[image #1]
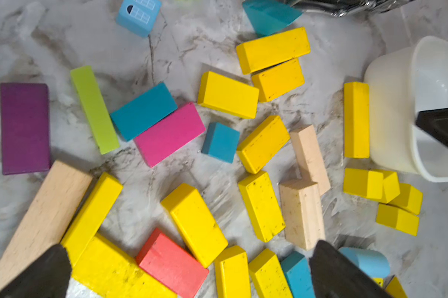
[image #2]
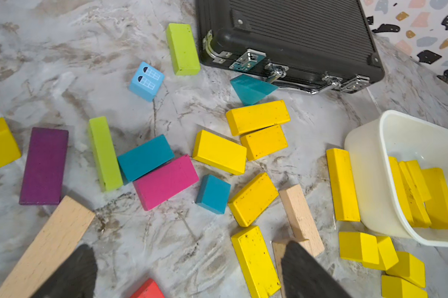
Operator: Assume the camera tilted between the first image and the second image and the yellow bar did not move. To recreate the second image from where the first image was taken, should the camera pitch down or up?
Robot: up
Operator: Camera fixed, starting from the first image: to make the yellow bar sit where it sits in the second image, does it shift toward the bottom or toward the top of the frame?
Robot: toward the bottom
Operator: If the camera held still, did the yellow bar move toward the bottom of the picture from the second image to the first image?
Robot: no
